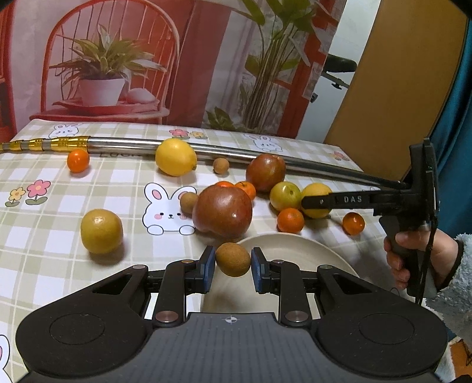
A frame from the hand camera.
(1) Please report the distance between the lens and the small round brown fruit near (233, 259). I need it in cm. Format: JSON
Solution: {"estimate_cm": 13.7}
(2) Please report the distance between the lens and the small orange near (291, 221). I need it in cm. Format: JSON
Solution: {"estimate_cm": 27.5}
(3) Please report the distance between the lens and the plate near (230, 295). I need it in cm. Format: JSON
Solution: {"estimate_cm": 19.7}
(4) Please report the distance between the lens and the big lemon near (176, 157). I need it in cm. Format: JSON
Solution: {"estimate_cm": 29.4}
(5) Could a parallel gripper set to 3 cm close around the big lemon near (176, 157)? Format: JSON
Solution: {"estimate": false}
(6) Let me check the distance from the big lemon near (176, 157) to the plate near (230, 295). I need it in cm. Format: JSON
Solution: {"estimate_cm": 19.4}
